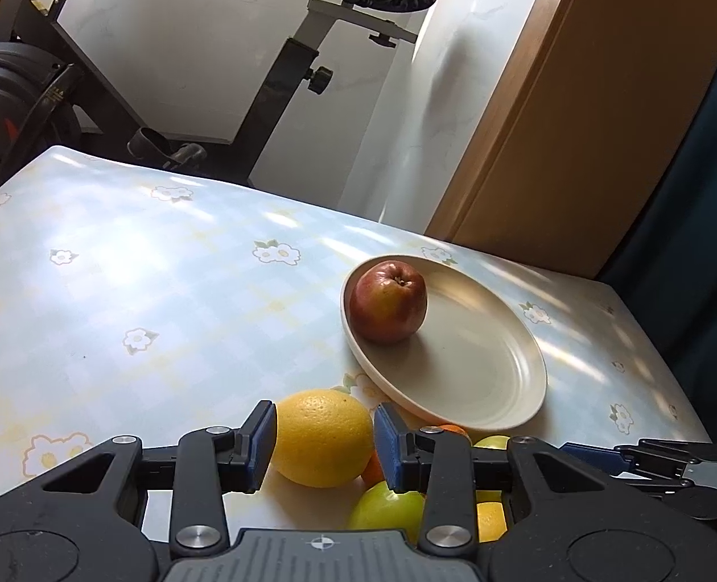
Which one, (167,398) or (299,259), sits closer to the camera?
(167,398)

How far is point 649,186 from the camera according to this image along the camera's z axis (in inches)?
21.94

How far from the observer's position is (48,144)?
635 mm

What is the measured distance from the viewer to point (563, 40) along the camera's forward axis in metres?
0.40

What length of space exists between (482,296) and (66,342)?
1.222 ft

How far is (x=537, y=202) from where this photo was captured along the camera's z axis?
556mm

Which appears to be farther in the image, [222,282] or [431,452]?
[222,282]

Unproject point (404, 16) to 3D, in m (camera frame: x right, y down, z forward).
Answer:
(0.123, -0.658, 0.858)

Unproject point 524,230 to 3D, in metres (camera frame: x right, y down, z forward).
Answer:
(0.244, -0.090, 0.586)

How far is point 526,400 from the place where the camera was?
0.33 metres

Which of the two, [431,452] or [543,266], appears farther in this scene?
[543,266]

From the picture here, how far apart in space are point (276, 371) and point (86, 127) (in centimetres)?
75.7

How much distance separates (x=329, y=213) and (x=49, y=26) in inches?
26.22

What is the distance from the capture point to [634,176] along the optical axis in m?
0.54

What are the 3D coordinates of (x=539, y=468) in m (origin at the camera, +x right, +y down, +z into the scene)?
(0.044, 0.041, 0.088)

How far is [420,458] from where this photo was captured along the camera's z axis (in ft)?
0.33

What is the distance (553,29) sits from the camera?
396 millimetres

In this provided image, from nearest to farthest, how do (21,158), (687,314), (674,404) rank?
(674,404)
(687,314)
(21,158)

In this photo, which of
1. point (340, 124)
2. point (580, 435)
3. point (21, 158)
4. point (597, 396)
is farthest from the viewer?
point (340, 124)

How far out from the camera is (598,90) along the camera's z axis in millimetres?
444

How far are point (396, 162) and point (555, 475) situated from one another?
0.81 meters

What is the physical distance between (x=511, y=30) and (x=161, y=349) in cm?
57.6

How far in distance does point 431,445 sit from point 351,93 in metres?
1.05
